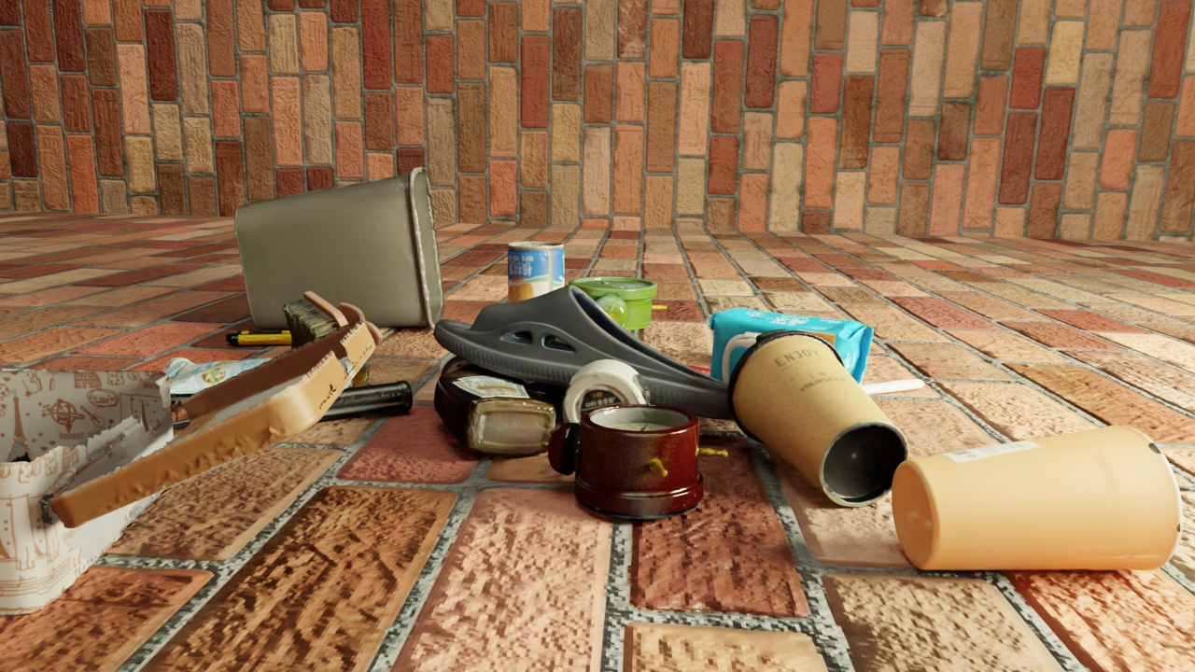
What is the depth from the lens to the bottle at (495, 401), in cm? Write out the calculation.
Edges: (434, 391), (549, 436)
Real size parallel to the image plane ≈ 10.1 cm
Size in pixels = √((549 - 434)² + (436 - 391)²) = 123 px
Focal length ≈ 860 px
Distance from the camera = focal length · real size / size in pixels = 860 · 10.1 / 123 = 70.6 cm
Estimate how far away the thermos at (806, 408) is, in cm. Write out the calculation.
Edges: (737, 362), (892, 484)
Real size parallel to the image plane ≈ 13.7 cm
Size in pixels = √((892 - 737)² + (484 - 362)²) = 197 px
Distance from the camera = focal length · real size / size in pixels = 860 · 13.7 / 197 = 59.8 cm
